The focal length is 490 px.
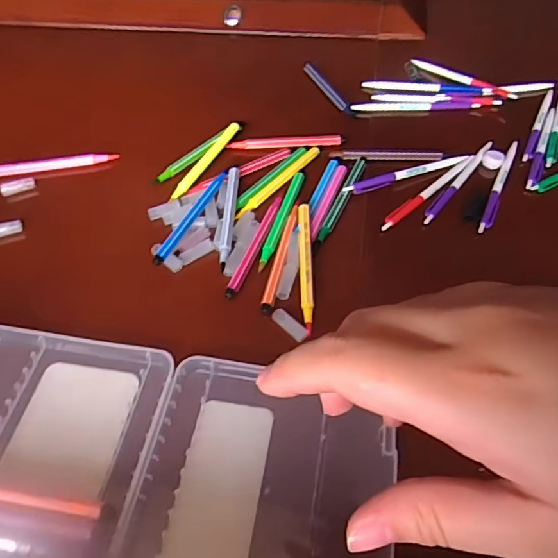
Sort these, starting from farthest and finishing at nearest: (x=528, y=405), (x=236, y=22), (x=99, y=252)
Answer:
(x=236, y=22) > (x=99, y=252) > (x=528, y=405)

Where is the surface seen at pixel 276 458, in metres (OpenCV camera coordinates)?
(-0.002, 0.117, 0.320)

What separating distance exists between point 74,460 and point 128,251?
0.589 feet

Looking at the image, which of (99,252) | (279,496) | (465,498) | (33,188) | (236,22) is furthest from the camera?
(236,22)

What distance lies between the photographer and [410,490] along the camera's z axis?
0.144m

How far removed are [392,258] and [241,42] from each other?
1.340 feet

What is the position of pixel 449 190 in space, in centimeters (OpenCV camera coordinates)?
(16.1, -8.3, 46.0)

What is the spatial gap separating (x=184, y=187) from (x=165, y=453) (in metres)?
0.254

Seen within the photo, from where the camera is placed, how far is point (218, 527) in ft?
0.973

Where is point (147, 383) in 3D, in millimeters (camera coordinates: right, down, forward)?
(-95, 75, 352)

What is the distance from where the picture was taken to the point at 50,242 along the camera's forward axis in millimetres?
442

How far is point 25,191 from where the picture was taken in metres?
0.474

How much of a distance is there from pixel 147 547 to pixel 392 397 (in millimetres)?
225

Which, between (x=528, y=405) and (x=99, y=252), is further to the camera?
(x=99, y=252)

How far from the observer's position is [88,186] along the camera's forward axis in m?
0.473

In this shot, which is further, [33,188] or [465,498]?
[33,188]

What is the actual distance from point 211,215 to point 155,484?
0.235 metres

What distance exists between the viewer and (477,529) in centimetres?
13.3

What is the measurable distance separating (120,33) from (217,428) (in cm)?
56.8

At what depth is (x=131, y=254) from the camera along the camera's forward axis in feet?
1.400

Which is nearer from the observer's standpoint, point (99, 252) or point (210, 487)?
point (210, 487)

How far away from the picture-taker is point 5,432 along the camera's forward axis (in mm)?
333

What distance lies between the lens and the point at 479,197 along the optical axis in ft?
1.492
